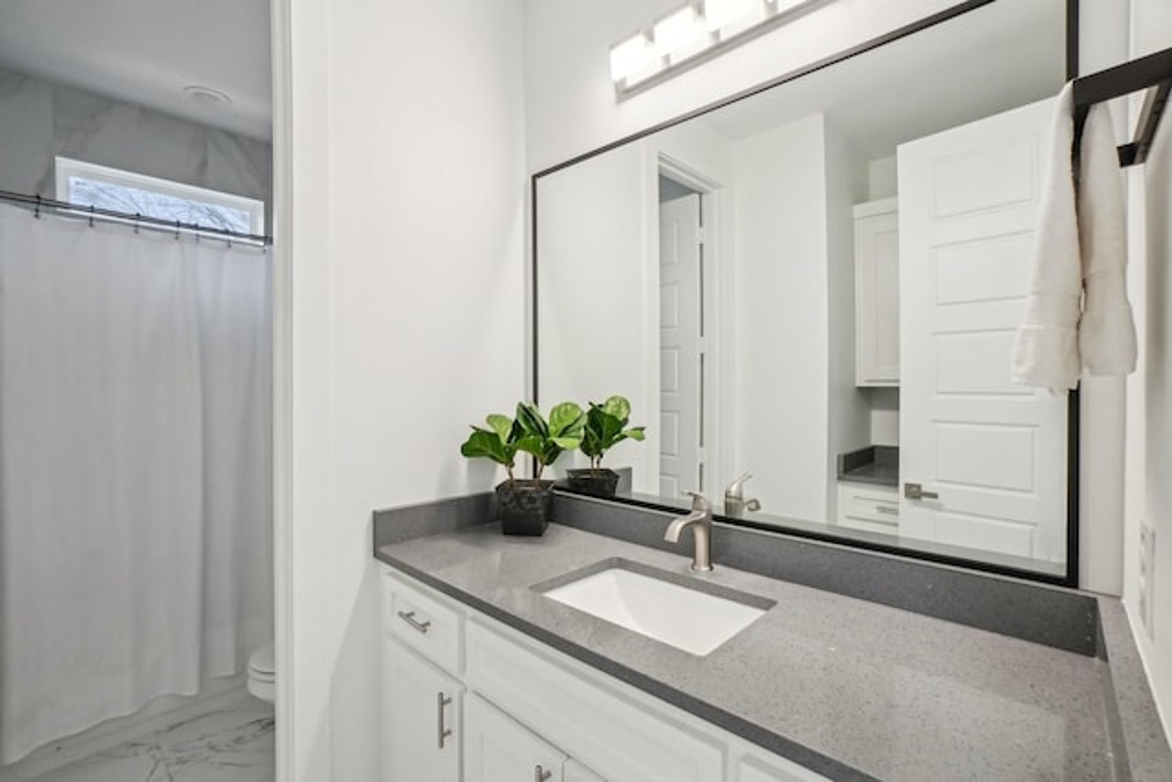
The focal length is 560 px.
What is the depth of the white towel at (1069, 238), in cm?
56.4
